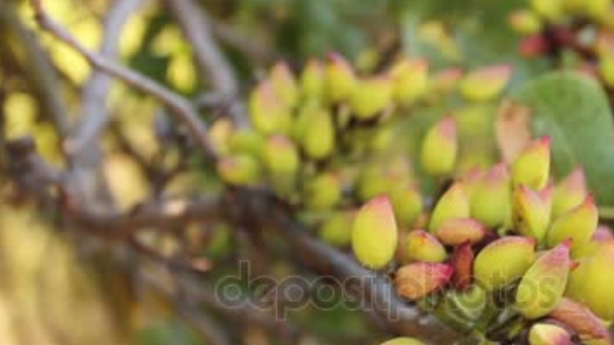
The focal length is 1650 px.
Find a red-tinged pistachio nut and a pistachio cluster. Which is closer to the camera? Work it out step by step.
Red-tinged pistachio nut: pixel (602, 281), depth ≈ 41.9 cm
Pistachio cluster: pixel (356, 136), depth ≈ 54.1 cm
Comparison: 41.9 < 54.1
Answer: red-tinged pistachio nut
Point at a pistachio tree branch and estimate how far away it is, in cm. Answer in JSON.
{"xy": [127, 78], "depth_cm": 51.9}
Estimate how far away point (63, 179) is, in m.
0.554
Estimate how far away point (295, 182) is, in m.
0.534
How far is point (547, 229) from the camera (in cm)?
44.8
